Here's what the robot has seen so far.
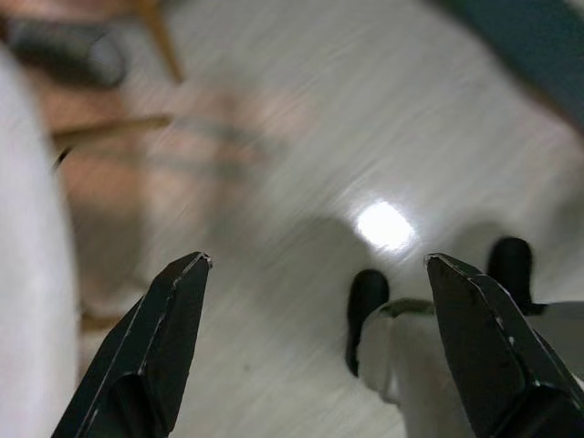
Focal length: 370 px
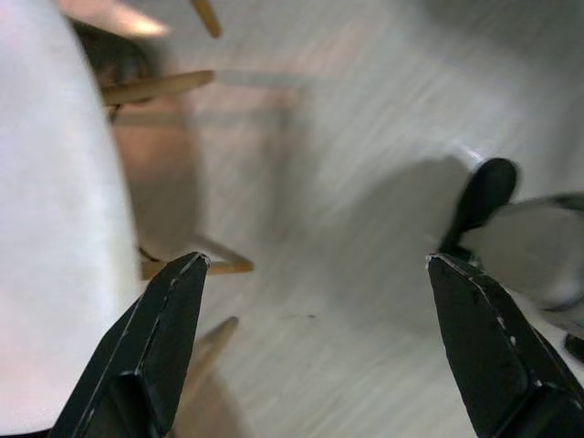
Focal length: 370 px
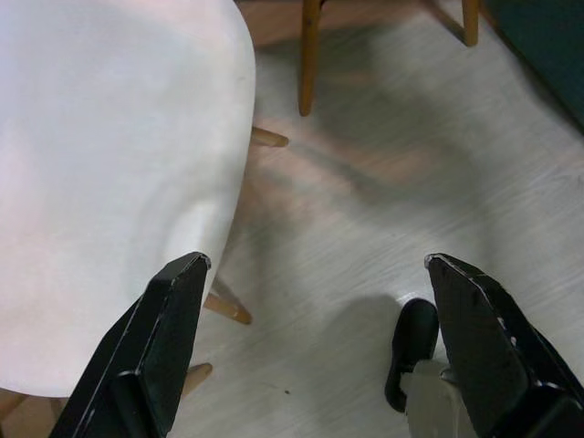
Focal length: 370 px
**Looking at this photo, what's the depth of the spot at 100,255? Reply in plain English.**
Looks like 32.9 centimetres.

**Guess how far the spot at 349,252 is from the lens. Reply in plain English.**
Its depth is about 64.6 centimetres.

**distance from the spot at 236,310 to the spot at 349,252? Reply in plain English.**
roughly 22.7 centimetres

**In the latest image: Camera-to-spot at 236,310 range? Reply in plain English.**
The depth is 66.6 centimetres.

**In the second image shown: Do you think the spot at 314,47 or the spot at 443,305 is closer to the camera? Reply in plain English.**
That's the spot at 443,305.

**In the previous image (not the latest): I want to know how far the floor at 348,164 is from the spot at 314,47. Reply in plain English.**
approx 20.0 centimetres

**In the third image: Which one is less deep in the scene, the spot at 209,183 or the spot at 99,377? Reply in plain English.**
The spot at 99,377 is in front.

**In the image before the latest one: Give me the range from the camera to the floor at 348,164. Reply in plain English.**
I'd estimate 62.8 centimetres.

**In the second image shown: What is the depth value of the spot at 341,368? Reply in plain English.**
67.4 centimetres or so.

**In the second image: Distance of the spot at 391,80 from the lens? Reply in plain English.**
That's 58.5 centimetres.

